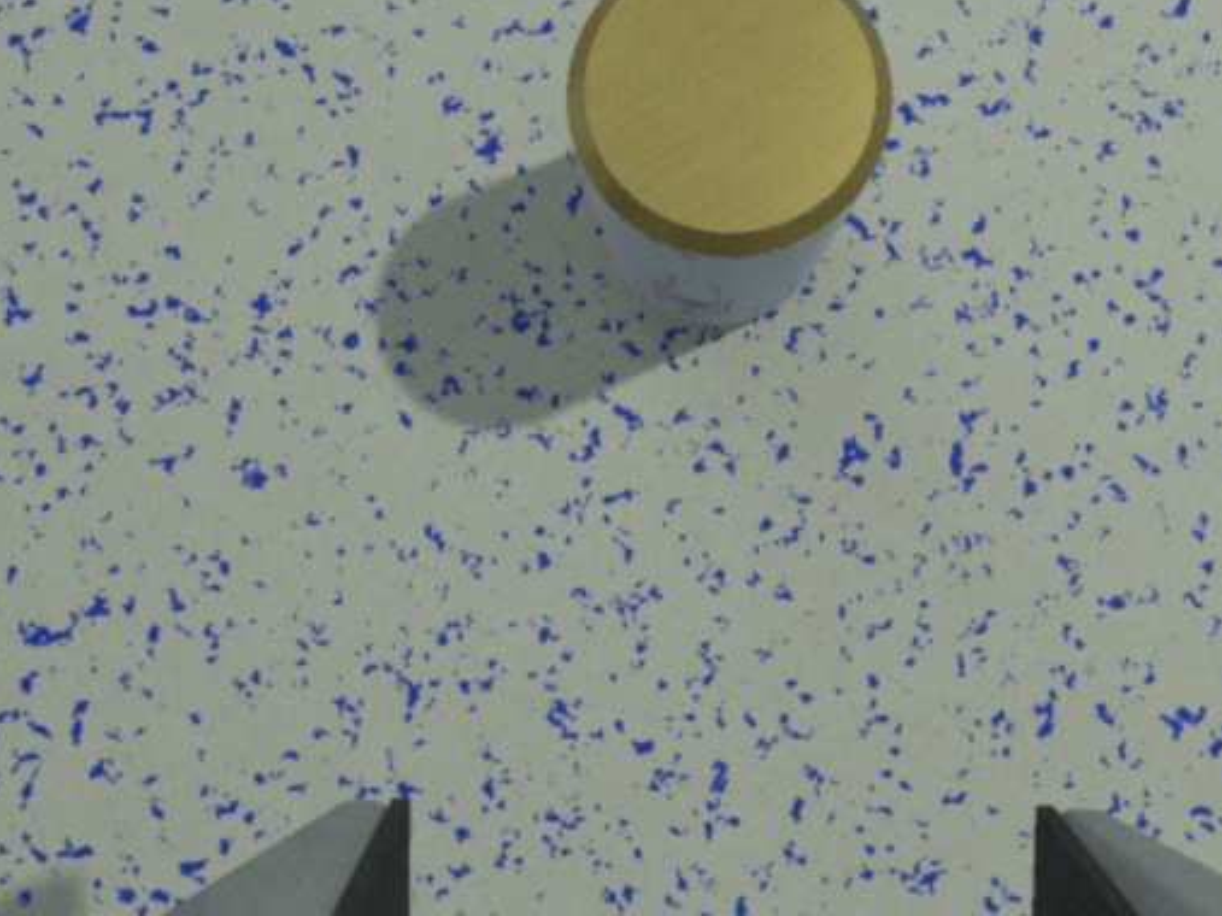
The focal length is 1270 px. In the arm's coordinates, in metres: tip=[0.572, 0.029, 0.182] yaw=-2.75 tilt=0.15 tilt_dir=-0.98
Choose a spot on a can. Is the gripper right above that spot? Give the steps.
Can: at (726, 124)
Where the gripper would land: (700, 627)
Error right in the picture: about 0.003 m
Error up in the picture: about 0.112 m
Picture right, in the arm's axes = (cos(yaw), sin(yaw)) = (cos(-2.75), sin(-2.75)) = (-0.924, -0.382)
Picture up, in the arm's axes = (-sin(yaw), cos(yaw)) = (0.382, -0.924)
Move = error right * picture right + error up * picture up = 0.003 * (-0.924, -0.382) + 0.112 * (0.382, -0.924) = (0.040, -0.105) m
New position = tip + move = (0.572, 0.029) + (0.040, -0.105) = (0.612, -0.076) m
Distance to move = sqrt(0.040^2 + (-0.105)^2) = 0.112 m
Lined up (within 0.02 m)? 0.112 >= 0.02, so no
